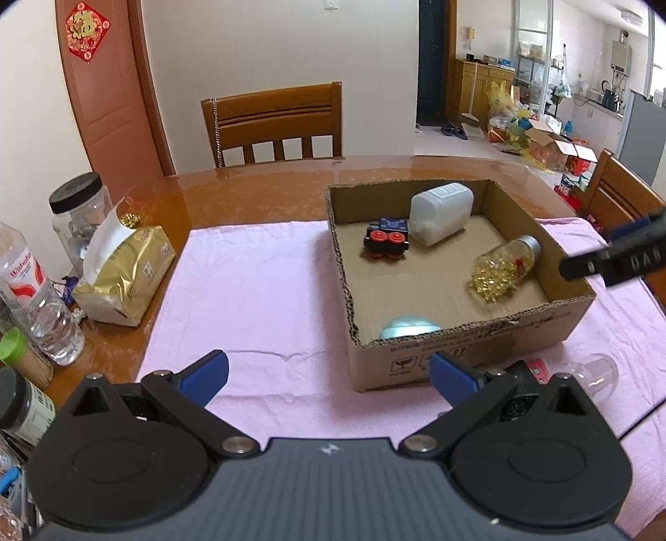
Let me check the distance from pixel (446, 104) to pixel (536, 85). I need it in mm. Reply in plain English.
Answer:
Roughly 1277 mm.
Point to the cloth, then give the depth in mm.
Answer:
(250, 291), 349 mm
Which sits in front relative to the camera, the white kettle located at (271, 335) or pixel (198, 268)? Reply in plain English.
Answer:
I'd need a view that shows the white kettle, and this one doesn't.
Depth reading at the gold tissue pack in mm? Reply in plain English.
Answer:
304 mm or so.
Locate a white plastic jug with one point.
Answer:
(441, 213)
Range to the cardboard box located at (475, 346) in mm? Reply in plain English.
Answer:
Estimated at 229 mm.
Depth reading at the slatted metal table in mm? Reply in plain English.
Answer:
I can't find the slatted metal table in this picture.
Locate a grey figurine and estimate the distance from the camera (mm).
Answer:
The camera can't see the grey figurine from here.
